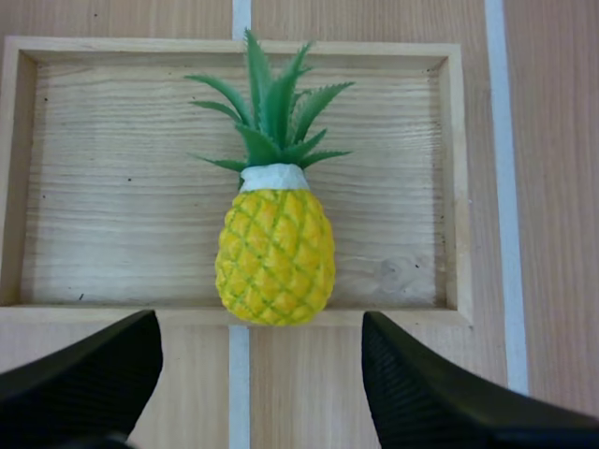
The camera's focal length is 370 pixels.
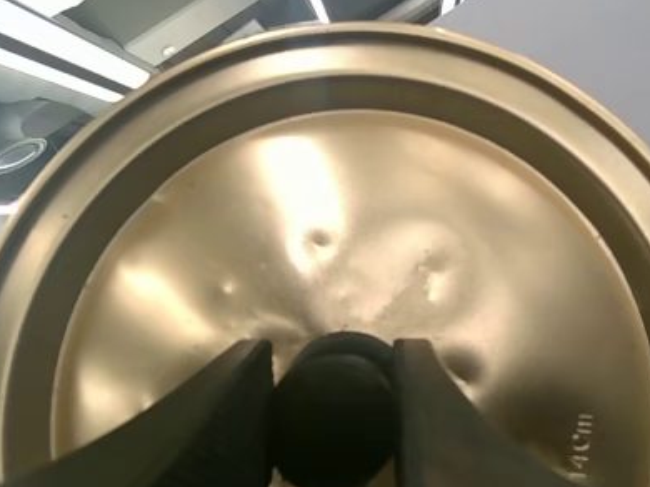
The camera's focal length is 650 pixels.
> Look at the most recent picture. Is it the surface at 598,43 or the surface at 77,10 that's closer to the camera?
surface at 598,43
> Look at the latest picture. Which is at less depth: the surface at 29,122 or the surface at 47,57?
surface at 47,57
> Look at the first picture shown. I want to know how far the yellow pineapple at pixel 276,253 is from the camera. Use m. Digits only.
0.153
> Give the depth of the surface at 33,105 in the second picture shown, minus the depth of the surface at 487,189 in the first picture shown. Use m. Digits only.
2.630
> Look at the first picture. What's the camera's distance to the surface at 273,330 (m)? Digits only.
0.214
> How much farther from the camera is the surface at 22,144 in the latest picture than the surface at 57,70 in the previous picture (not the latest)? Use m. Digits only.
2.638
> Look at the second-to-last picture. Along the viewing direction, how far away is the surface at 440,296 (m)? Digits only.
0.208
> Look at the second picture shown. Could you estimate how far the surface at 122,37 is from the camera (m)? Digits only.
2.856
